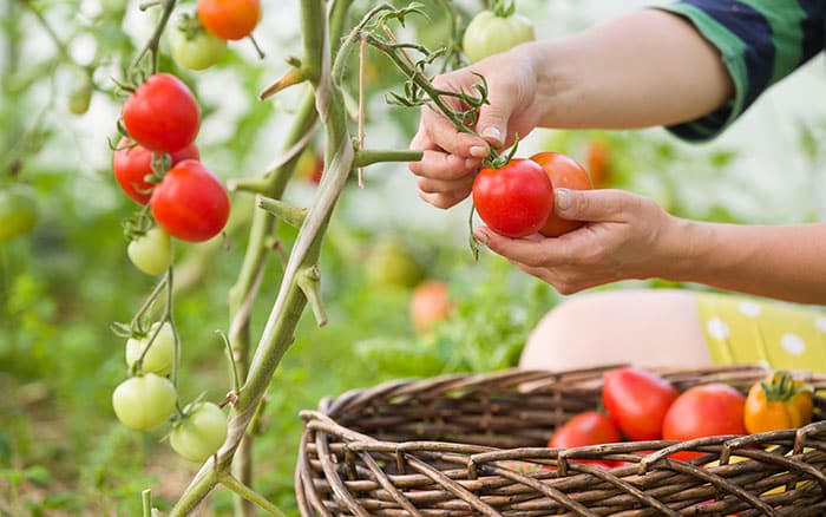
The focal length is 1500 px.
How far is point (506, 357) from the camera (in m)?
1.662
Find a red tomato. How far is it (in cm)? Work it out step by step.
Pixel: (706, 413)
Edges: (662, 424), (745, 403)
Apparent size = sqrt((745 - 662)^2 + (424 - 403)^2) = 86 px
Actual size: about 7.0 cm
Distance from the camera = focal length * actual size / apparent size = 1500 * 7.0 / 86 = 122.1 cm
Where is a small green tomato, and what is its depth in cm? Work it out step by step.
Pixel: (495, 34)
Edges: (461, 44), (531, 23)
Apparent size = sqrt((531 - 461)^2 + (44 - 23)^2) = 73 px
Actual size: about 5.8 cm
Distance from the camera = focal length * actual size / apparent size = 1500 * 5.8 / 73 = 119.2 cm
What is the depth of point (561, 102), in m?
1.319
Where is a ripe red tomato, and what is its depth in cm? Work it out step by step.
Pixel: (562, 181)
Edges: (561, 154), (562, 233)
Apparent size = sqrt((562 - 561)^2 + (233 - 154)^2) = 79 px
Actual size: about 5.8 cm
Distance from the camera = focal length * actual size / apparent size = 1500 * 5.8 / 79 = 110.1 cm
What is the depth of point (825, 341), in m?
1.501
